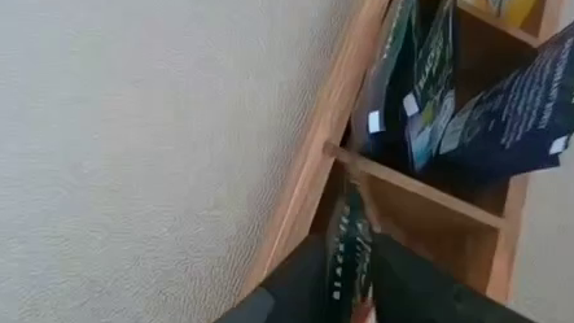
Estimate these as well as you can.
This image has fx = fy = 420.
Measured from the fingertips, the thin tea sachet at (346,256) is 3 millimeters away.
